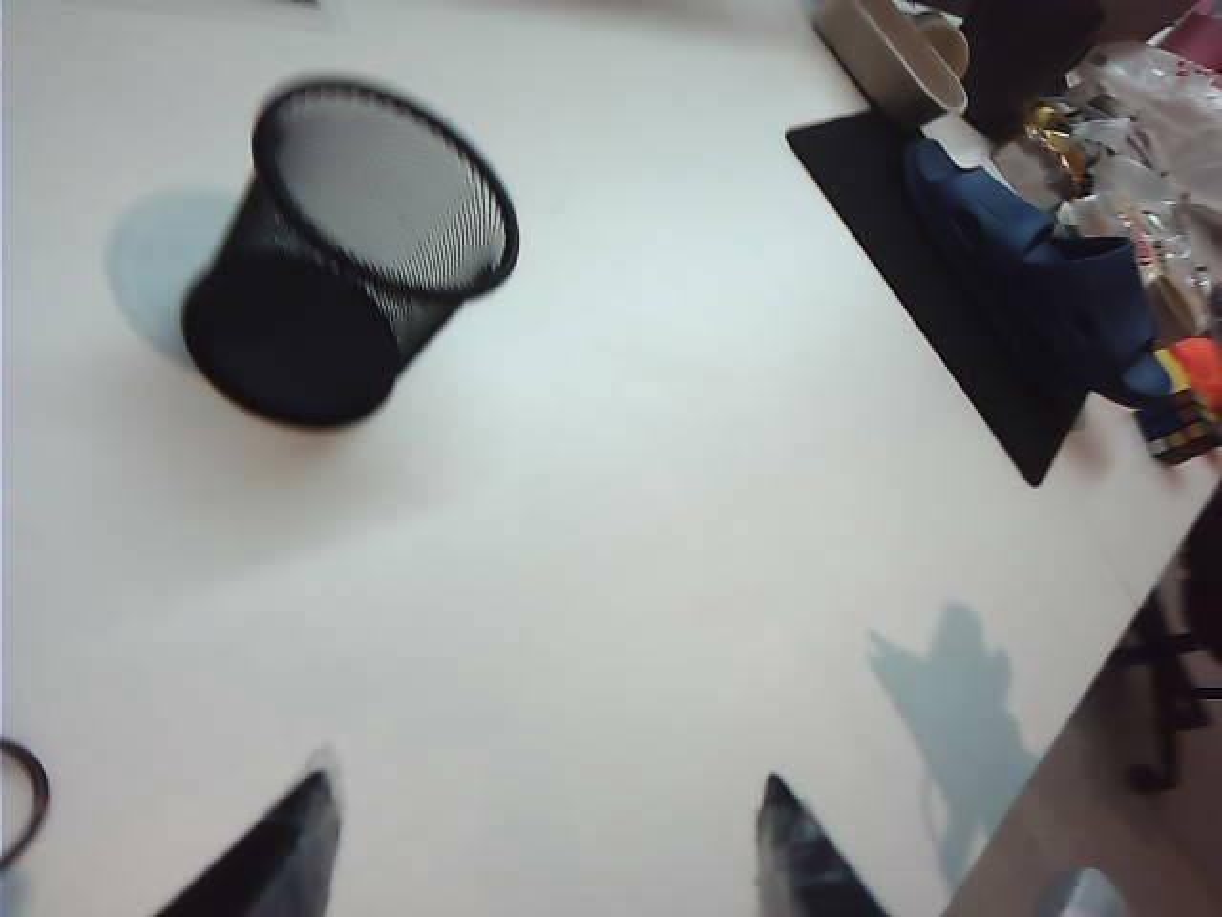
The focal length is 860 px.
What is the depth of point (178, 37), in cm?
38.8
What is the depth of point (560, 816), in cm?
32.7
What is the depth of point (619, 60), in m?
0.61
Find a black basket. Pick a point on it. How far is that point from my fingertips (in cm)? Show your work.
Where the fingertips would meet: at (542, 808), depth ≈ 9.5 cm
Black basket: at (375, 220), depth ≈ 34.5 cm
Forward = object depth − fingertip depth = 34.5 − 9.5 = 25.0 cm
Right of the fingertips ≈ -9.1 cm
Down from the fingertips ≈ -13.3 cm
Distance = √(forward² + right² + down²) = √(25.0² + (-9.1)² + (-13.3)²) = 29.7 cm
